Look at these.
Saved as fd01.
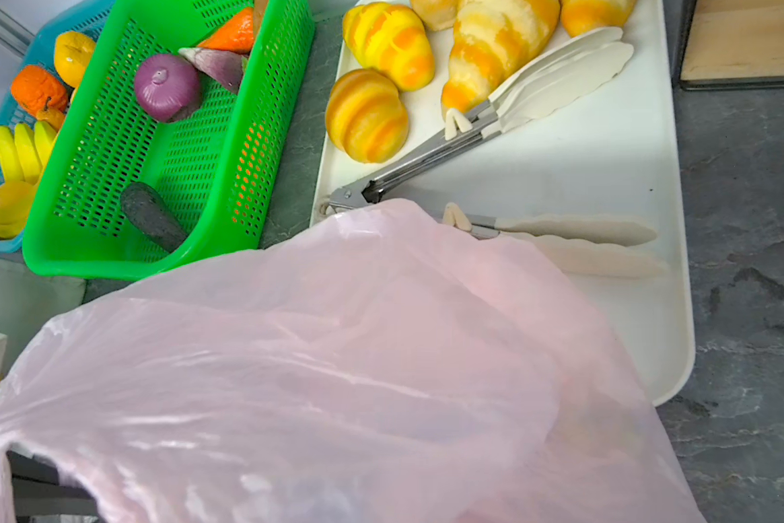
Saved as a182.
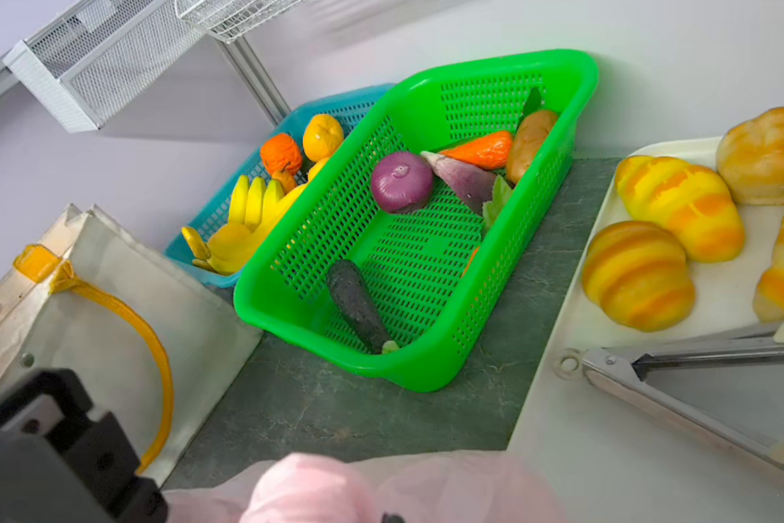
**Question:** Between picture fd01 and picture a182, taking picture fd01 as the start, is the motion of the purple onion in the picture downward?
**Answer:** Yes.

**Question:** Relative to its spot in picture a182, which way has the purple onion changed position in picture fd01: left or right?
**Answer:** Left.

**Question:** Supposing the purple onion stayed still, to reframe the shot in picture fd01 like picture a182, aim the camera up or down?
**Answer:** Up.

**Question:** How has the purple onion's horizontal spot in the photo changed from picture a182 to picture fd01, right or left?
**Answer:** Left.

